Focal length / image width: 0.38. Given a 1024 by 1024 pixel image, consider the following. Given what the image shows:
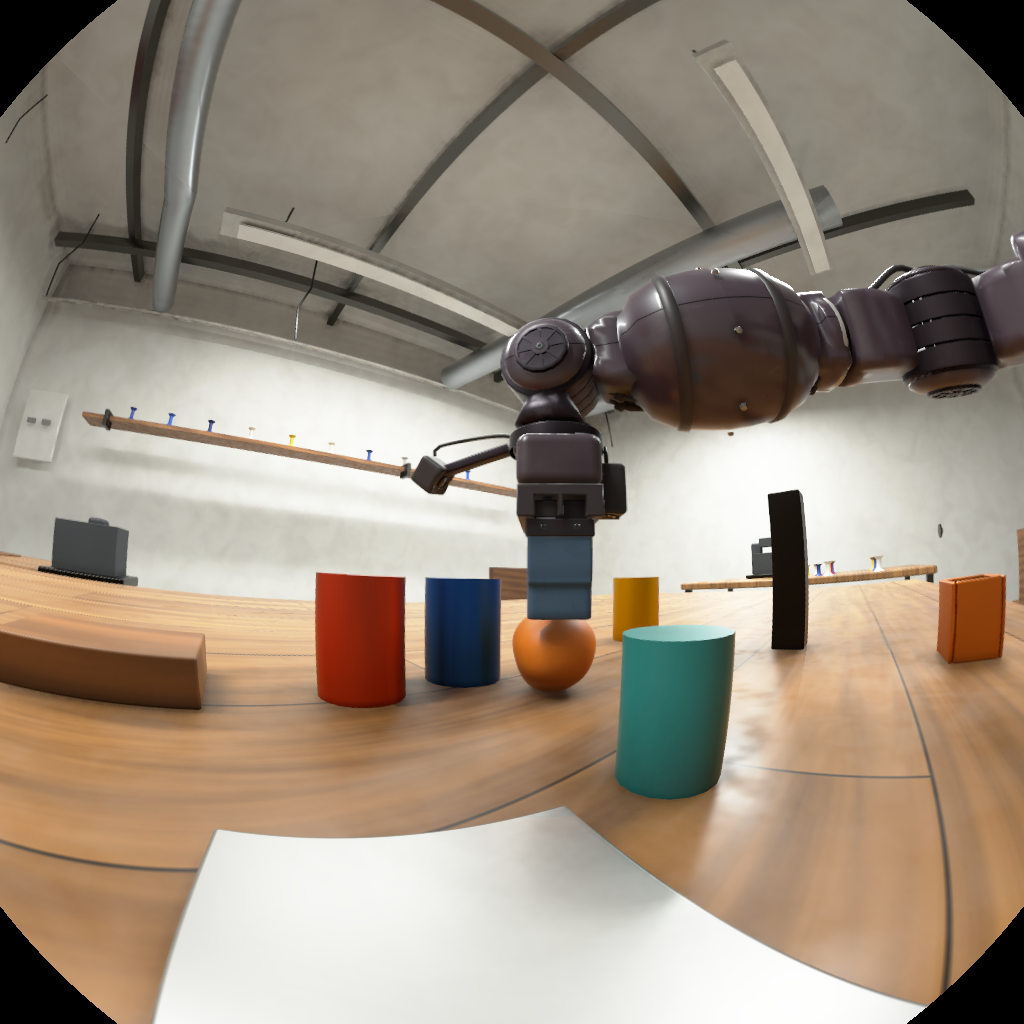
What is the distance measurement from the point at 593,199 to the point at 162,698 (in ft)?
12.598

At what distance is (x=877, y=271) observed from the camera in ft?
7.797

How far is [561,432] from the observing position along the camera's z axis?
250 millimetres

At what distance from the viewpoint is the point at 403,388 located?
4.798 metres

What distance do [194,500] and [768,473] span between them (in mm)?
6929

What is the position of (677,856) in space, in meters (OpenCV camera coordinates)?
(0.046, 0.096, 0.071)

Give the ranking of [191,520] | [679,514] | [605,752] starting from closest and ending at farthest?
[605,752], [191,520], [679,514]

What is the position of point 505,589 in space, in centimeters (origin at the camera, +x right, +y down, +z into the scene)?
(-4.8, 57.1, 283.5)

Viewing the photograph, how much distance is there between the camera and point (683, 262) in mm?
2461

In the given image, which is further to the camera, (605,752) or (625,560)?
(625,560)

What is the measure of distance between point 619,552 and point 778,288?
6.465m

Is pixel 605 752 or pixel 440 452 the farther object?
pixel 440 452

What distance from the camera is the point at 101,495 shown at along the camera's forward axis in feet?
7.508

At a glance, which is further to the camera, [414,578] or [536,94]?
[414,578]

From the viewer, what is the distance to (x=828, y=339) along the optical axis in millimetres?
194

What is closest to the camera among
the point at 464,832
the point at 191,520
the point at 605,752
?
the point at 464,832

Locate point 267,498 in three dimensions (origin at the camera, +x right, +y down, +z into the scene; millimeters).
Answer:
(-2578, -142, 3553)

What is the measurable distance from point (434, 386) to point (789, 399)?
533.7 cm

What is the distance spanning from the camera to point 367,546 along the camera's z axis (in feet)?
13.998

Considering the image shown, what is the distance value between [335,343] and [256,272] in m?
1.446

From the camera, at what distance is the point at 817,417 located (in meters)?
4.021

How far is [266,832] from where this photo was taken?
0.070m

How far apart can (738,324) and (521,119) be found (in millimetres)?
3183
